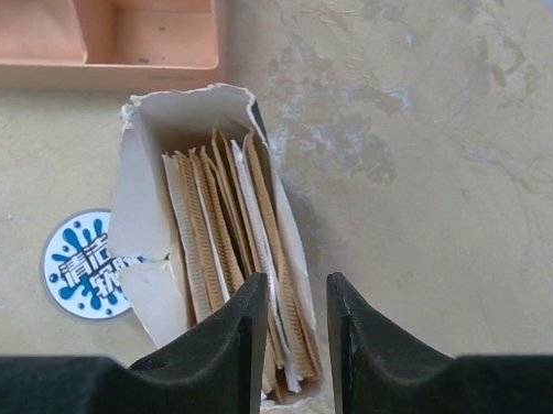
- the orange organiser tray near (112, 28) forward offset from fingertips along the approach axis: 23 centimetres
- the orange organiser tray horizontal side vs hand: left
